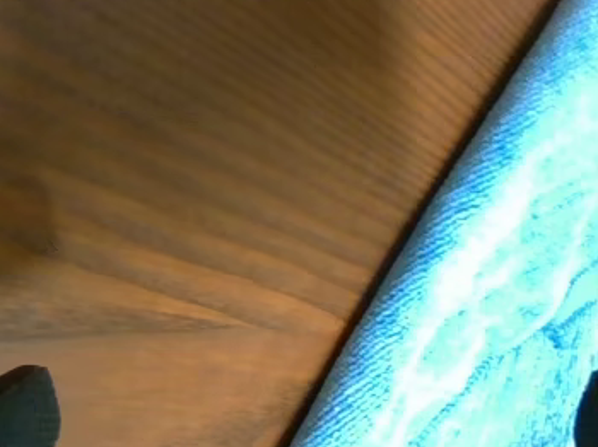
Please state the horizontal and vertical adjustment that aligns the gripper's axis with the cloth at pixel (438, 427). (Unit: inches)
2.0 inches to the right / 4.1 inches down.
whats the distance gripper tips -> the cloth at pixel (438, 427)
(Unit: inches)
5.7 inches.
